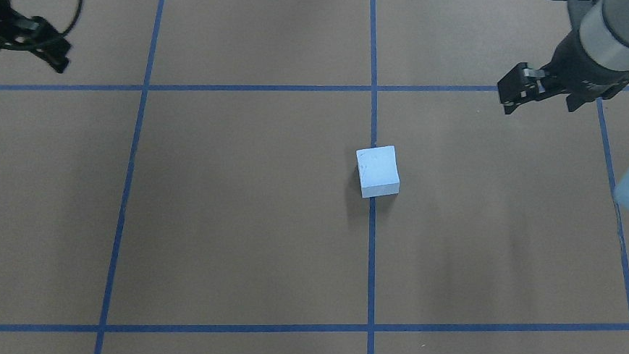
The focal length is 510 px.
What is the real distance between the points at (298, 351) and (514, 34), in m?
0.660
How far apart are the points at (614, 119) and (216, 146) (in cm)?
68.9
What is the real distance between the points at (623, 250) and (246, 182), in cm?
61.4
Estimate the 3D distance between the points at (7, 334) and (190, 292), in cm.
26.6
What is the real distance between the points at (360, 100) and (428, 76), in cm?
13.0
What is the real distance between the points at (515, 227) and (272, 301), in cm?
39.9
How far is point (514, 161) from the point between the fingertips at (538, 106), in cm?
18.8
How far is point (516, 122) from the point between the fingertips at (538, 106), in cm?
19.7
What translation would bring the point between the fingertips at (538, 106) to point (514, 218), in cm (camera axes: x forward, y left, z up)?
13.6, -0.2, -17.1
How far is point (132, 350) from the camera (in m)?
0.740
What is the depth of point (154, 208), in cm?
82.0
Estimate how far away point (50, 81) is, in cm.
89.3
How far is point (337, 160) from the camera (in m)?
0.853
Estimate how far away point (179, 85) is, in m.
0.897
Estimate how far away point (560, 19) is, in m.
0.957
